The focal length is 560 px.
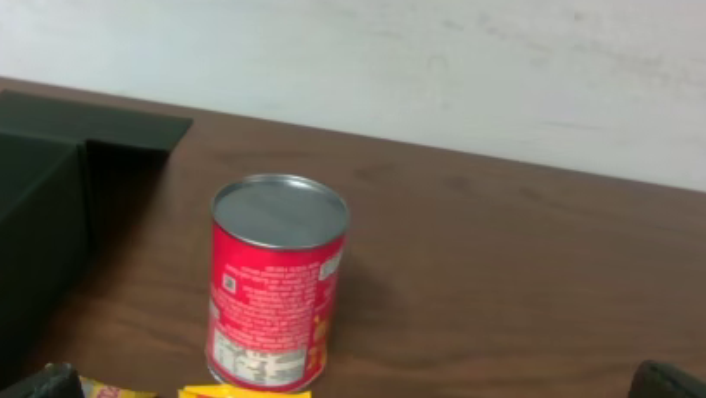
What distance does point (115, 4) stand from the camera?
1.936ft

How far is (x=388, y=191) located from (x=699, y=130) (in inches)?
14.22

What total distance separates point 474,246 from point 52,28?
50.3 centimetres

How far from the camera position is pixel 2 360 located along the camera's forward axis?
284mm

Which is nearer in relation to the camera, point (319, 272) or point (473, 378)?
point (319, 272)

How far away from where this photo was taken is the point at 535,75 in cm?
59.6

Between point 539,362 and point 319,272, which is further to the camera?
point 539,362

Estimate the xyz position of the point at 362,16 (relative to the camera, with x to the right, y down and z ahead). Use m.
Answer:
(0.010, -0.189, 0.581)

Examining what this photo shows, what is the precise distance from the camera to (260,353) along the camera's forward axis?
28.2 centimetres

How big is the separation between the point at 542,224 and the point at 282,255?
1.090ft

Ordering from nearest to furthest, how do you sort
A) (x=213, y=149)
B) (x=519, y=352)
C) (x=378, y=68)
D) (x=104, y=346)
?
(x=104, y=346)
(x=519, y=352)
(x=213, y=149)
(x=378, y=68)

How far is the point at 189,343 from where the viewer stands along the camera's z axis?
1.071 ft

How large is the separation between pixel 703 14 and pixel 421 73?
28.3cm

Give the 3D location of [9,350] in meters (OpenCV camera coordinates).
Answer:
(-0.180, 0.079, 0.290)

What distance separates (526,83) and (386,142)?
0.530ft

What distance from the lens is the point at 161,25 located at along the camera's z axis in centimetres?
59.7

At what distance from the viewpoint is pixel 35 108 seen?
22.08 inches

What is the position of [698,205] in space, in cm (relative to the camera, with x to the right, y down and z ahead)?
(37.1, 0.6, 60.3)

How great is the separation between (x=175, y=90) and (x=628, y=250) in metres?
0.492

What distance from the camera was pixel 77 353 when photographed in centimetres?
30.7

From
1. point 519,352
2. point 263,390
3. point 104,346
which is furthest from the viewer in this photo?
point 519,352

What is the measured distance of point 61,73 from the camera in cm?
62.7

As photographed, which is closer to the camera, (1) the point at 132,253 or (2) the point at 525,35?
(1) the point at 132,253
